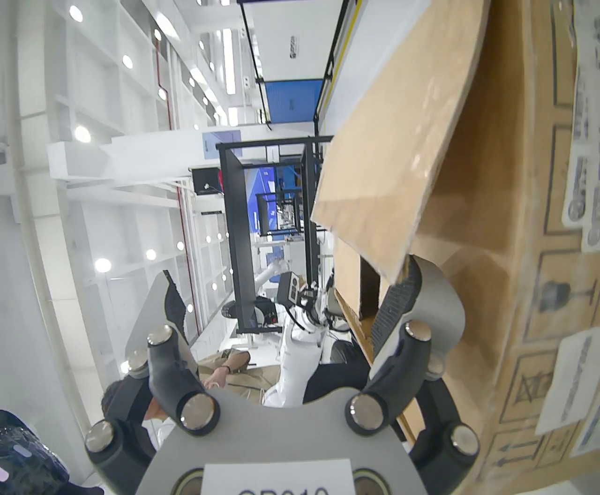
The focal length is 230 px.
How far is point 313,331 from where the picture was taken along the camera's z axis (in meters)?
0.572

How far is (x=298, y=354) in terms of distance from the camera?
0.612 meters

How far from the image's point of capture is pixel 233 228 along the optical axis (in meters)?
0.914

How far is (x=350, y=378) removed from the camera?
2.990ft
